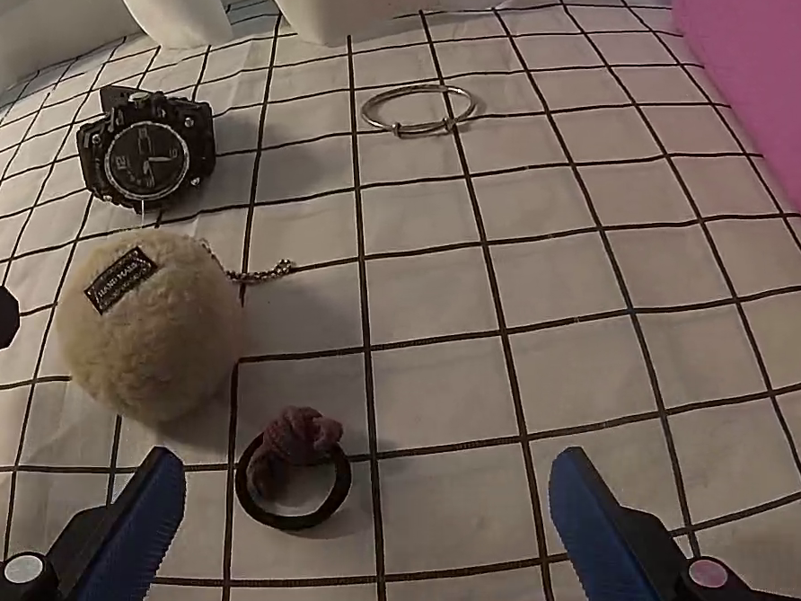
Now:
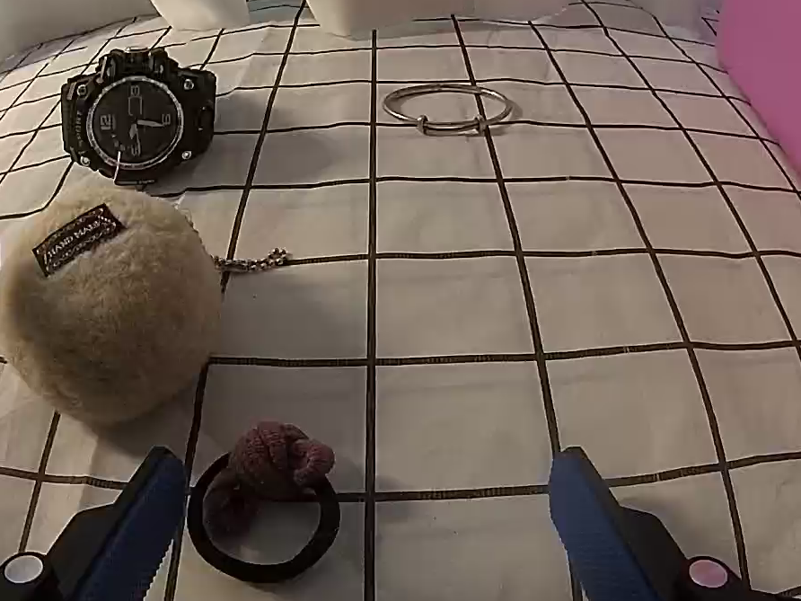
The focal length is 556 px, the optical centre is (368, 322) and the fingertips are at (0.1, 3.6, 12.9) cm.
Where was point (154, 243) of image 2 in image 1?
[185, 277]
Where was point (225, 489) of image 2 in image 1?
[263, 461]
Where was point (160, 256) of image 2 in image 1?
[190, 287]
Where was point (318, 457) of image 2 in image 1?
[329, 431]
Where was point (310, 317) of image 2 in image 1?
[315, 315]
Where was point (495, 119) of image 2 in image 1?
[461, 117]
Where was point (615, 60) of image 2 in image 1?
[574, 39]
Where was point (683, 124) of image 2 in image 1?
[636, 99]
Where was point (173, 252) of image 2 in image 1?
[201, 283]
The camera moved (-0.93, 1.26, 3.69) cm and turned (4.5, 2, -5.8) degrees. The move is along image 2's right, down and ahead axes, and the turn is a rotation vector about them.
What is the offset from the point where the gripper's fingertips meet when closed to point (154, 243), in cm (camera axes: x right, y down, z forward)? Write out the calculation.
Same point in image 1: (185, 277)
Lens distortion: small
Corrected for the turn = (185, 277) rotated by (-4.5, -2, 5.8) degrees = (167, 301)
Parallax in y = 301 − 243 = 58 px
Pixels from centre = 301 − 322 = -21 px
Depth = (focal length × move down − pixels from centre × move ahead) / parallax = (556 × 1.26 − (-21) × 3.69) / 58 = (700.56 − (-77.49)) / 58 = 778.05 / 58 = 13.4 cm
Right of the camera ≈ -5.5 cm
Down from the camera ≈ -2.0 cm
Offset = (right, down, depth) − fingertips = (-5.5, -2.0, 13.4) − (0.1, 3.6, 12.9) = (-5.6, -5.6, 0.5) cm
Would the fingertips close on that exact spot? no
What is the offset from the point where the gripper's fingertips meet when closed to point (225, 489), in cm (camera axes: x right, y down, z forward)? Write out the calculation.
Same point in image 1: (263, 461)
Lens distortion: small
Corrected for the turn = (263, 461) rotated by (-4.5, -2, 5.8) degrees = (224, 497)
Parallax in y = 497 − 489 = 8 px, too small to triangulate
Estimated depth ≈ 12.0 cm
Right of the camera ≈ -3.3 cm
Down from the camera ≈ 3.8 cm
Offset = (right, down, depth) − fingertips = (-3.3, 3.8, 12.0) − (0.1, 3.6, 12.9) = (-3.4, 0.2, -0.9) cm
Would the fingertips close on that exact spot? maybe
